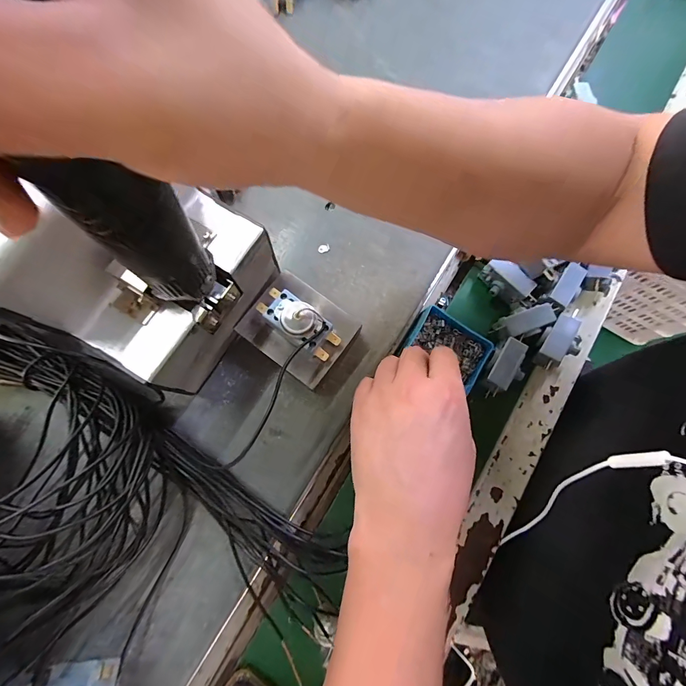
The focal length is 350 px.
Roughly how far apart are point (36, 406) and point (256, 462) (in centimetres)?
18.6

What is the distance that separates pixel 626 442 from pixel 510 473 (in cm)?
9.1

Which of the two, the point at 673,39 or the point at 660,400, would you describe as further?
the point at 673,39

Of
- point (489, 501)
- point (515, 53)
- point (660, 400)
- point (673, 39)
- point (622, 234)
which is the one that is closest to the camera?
point (622, 234)

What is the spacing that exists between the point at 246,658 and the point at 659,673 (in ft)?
0.881

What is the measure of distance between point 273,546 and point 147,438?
121mm

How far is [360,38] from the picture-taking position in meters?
0.379

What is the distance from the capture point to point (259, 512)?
10.44 inches

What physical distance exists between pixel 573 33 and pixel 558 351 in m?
0.371

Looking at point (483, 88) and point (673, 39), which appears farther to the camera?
point (673, 39)

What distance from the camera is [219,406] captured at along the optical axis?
29.1 centimetres

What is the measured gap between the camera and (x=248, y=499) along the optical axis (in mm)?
269

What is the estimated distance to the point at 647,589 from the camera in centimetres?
18.9

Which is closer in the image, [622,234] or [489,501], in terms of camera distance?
[622,234]

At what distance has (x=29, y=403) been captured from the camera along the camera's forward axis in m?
0.286

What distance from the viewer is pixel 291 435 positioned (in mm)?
289

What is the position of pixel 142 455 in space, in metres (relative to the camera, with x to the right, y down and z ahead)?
(-0.141, 0.079, 0.247)

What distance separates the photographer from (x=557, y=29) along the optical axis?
405 mm

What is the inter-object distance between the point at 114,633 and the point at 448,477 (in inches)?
10.21

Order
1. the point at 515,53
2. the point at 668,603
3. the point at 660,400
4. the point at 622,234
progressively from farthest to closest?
the point at 515,53 → the point at 660,400 → the point at 622,234 → the point at 668,603

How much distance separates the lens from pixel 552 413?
330 millimetres

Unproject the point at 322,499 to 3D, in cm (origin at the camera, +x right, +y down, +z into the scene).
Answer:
(-1.8, 13.7, 30.7)

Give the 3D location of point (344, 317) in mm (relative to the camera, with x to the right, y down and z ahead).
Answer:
(1, -21, 283)
